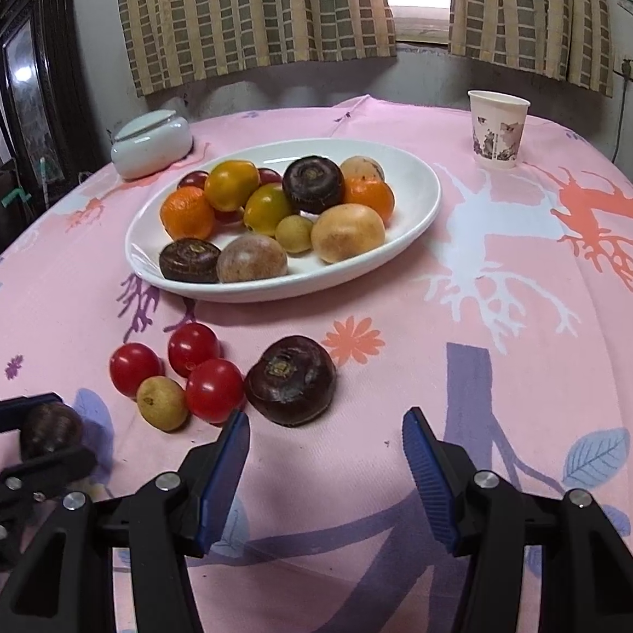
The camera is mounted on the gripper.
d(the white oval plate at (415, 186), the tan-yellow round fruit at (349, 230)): 0.108m.
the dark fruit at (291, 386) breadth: 0.040m.
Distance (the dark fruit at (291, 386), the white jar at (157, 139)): 0.452m.
